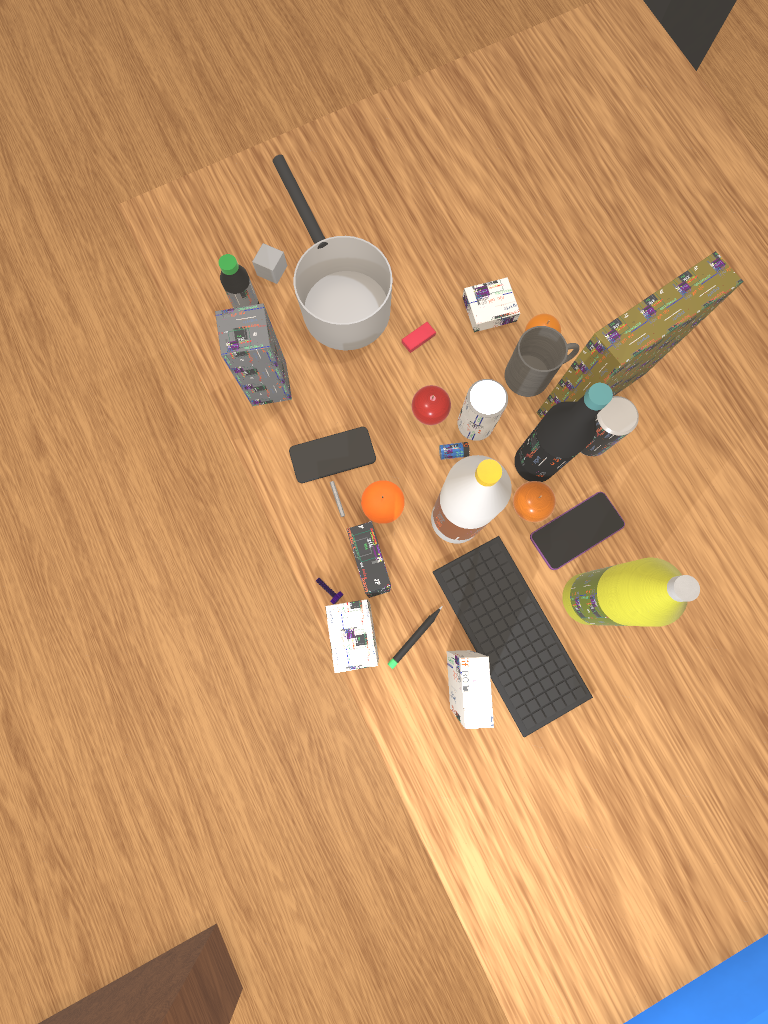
Question: Distance from camera to the block located at [269, 263] minus distance to pixel [455, 822]: what is it? Answer in cm.
Answer: Around 14.2 cm.

Question: How far is it from pixel [628, 304] over to the bottle located at [470, 498]? Answer in cm.
Answer: Around 61.8 cm.

Question: For this image, determine the depth of the phone located at [332, 454]. Answer in cm.
Answer: Around 97.7 cm.

Question: Which sits further from the lens, pixel [41, 486] or the bottle located at [470, 498]?
Answer: Pixel [41, 486].

Question: How far away does pixel [385, 182] sit from the point where this was shot? Answer in cm.
Answer: Around 109.4 cm.

Question: quick q: pixel [338, 600] under 40 cm from the cam? (yes/no)
Answer: No.

